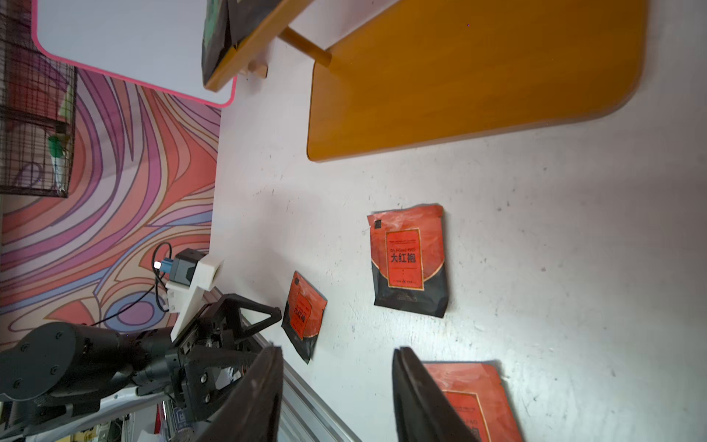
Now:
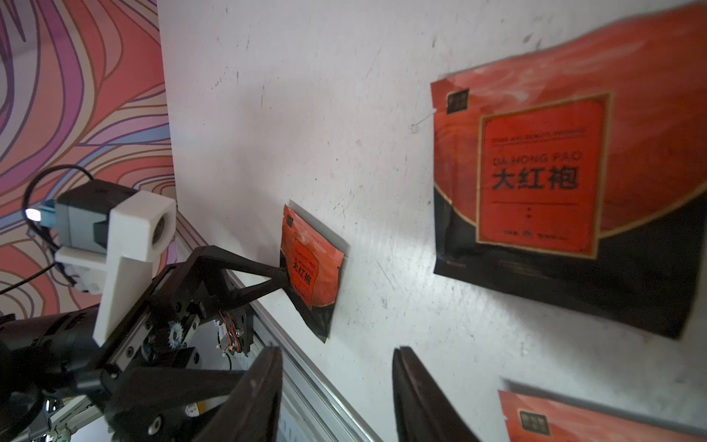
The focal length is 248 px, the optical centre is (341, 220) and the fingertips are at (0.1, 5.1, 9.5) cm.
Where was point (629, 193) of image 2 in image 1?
[428, 264]
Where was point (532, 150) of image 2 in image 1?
[401, 246]
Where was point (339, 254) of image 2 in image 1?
[324, 301]
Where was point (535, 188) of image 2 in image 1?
[404, 262]
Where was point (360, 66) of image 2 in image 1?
[340, 201]
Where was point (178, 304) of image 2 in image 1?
[214, 323]
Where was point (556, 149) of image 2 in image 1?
[408, 247]
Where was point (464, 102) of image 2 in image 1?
[380, 225]
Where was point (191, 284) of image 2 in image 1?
[220, 315]
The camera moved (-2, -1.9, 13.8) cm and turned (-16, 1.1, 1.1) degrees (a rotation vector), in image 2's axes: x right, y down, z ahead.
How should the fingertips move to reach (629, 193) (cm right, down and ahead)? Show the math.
Same point in image 1: (428, 264)
Lens distortion: small
Without the rotation = (428, 264) rotated by (16, -1.1, -1.1) degrees = (422, 193)
Shift in x = 422 - 629 = -207 px
Pixels from centre = 422 - 341 = 81 px
Depth = (focal length * move right - pixels from centre * move ahead) / shift = (248 * (-2) - 81 * 13.8) / (-207) = (-496 - 1117.8) / (-207) = -1613.8 / (-207) = 7.8 cm
Right of the camera = (x - centre x) * depth / focal length = (629 - 341) * 7.8 / 248 = 9.1 cm
Down from the camera = (y - centre y) * depth / focal length = (193 - 220) * 7.8 / 248 = -0.8 cm
Offset = (right, down, depth) - fingertips = (9.1, -0.8, 7.8) - (0.1, 5.1, 9.5) = (9.0, -5.9, -1.7) cm
Between the fingers? no
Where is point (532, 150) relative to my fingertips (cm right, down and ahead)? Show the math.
Same point in image 1: (401, 246)
Lens distortion: small
Without the rotation = (401, 246) rotated by (16, -1.1, -1.1) degrees = (396, 175)
Shift in x = 396 - 532 = -136 px
Pixels from centre = 396 - 341 = 55 px
Depth = (focal length * move right - pixels from centre * move ahead) / shift = (248 * (-2) - 55 * 13.8) / (-136) = (-496 - 759) / (-136) = -1255 / (-136) = 9.2 cm
Right of the camera = (x - centre x) * depth / focal length = (532 - 341) * 9.2 / 248 = 7.1 cm
Down from the camera = (y - centre y) * depth / focal length = (150 - 220) * 9.2 / 248 = -2.6 cm
Offset = (right, down, depth) - fingertips = (7.1, -2.6, 9.2) - (0.1, 5.1, 9.5) = (7.0, -7.7, -0.3) cm
Between the fingers? no
